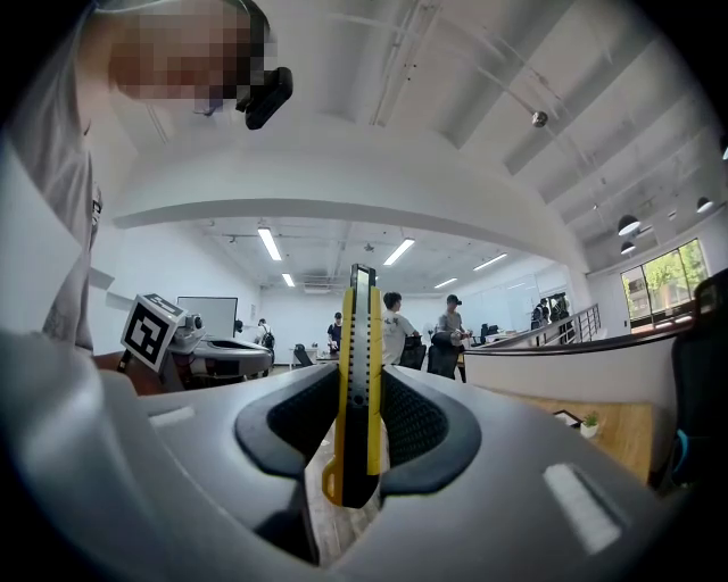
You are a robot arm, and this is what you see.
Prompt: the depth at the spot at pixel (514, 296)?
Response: That's 4.42 m.

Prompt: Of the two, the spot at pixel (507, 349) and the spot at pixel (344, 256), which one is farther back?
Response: The spot at pixel (344, 256) is deeper.

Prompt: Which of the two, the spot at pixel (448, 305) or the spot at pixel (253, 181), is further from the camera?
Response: My answer is the spot at pixel (448, 305).

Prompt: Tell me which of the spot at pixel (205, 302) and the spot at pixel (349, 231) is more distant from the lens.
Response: It would be the spot at pixel (349, 231).

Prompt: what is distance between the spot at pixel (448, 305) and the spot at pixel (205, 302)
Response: That's roughly 3.89 m.

